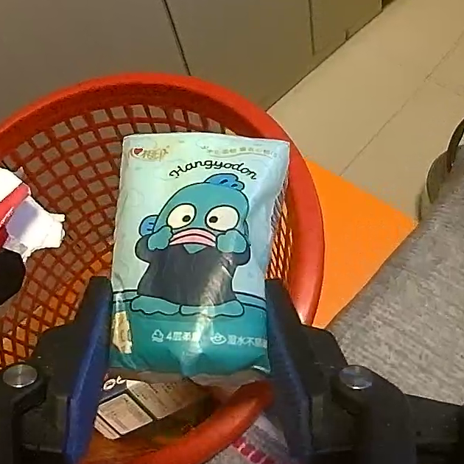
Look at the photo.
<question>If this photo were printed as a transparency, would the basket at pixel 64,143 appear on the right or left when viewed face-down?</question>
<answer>Right.</answer>
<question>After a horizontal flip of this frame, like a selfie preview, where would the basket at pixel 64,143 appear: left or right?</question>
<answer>Right.</answer>
